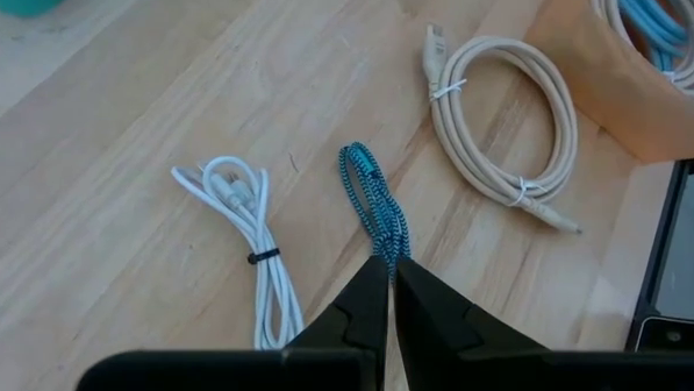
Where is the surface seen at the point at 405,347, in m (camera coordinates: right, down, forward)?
(0.014, 0.037, 0.090)

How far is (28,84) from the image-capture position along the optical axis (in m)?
0.201

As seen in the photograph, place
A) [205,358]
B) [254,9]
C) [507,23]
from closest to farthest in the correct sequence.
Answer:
[205,358]
[254,9]
[507,23]

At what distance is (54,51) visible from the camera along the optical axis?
208 millimetres

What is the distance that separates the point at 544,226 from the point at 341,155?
17.3cm

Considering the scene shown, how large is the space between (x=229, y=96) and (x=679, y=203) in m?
0.411

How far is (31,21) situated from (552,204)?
363 millimetres

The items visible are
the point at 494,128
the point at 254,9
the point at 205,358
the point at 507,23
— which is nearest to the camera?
the point at 205,358

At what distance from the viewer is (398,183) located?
25.8cm

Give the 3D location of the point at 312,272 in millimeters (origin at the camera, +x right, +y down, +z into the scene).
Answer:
(-21, 46, 225)

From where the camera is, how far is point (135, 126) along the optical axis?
213 mm

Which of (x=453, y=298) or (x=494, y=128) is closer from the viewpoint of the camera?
(x=453, y=298)

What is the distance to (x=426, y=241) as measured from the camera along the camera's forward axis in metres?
0.254

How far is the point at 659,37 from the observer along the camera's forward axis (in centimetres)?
34.8

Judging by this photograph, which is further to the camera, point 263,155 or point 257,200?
point 263,155

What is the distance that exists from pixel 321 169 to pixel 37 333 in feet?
0.549

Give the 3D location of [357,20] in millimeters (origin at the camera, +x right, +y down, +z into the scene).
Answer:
(8, -129, 278)

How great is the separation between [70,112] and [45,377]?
13.4cm

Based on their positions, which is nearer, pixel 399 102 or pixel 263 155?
pixel 263 155

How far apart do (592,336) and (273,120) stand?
28.4 cm

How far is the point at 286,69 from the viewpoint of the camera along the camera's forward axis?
251mm

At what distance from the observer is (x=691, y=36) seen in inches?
13.33

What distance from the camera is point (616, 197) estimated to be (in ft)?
1.059
